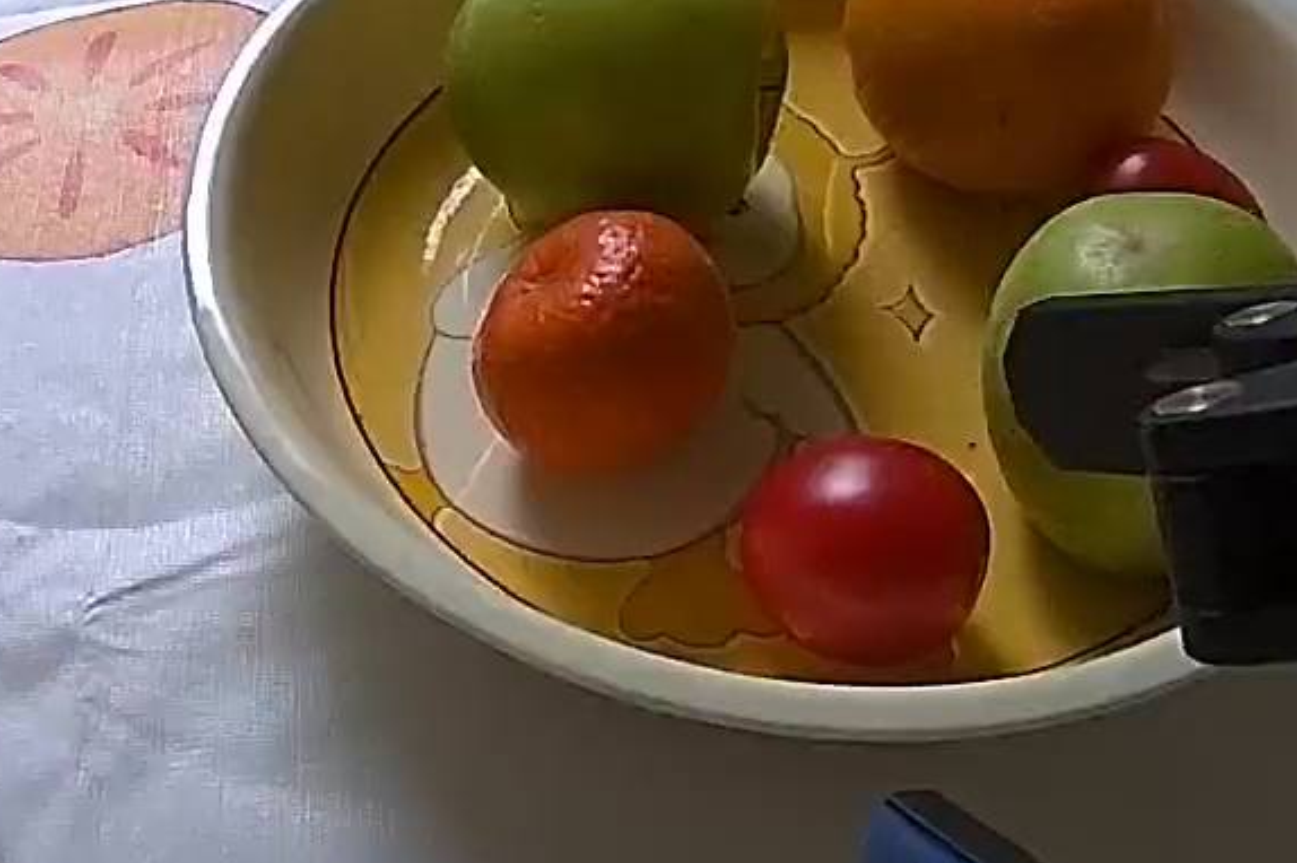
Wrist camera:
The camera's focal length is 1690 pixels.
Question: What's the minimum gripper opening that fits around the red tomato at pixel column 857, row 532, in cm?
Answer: 3.4 centimetres

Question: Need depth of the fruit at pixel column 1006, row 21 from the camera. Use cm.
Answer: 25.7 centimetres

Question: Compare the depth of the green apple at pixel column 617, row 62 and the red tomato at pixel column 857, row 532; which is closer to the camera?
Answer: The red tomato

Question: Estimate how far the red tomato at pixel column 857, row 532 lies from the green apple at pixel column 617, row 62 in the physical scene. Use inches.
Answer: 3.3 inches

